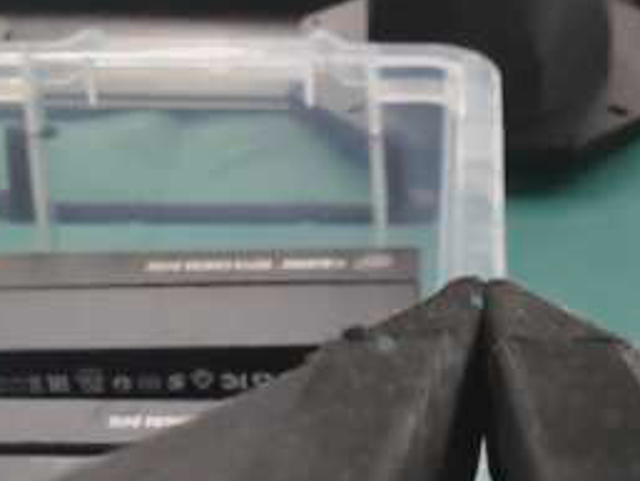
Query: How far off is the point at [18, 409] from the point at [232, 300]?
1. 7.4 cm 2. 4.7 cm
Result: 1. 7.4 cm
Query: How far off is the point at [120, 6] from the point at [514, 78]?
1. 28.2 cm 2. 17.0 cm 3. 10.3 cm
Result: 1. 28.2 cm
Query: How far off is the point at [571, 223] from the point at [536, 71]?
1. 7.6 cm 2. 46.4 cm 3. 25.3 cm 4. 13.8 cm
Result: 1. 7.6 cm
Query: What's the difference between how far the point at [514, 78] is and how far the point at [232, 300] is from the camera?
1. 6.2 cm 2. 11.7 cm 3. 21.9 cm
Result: 3. 21.9 cm
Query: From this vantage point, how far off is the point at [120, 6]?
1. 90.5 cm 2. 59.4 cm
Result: 1. 90.5 cm
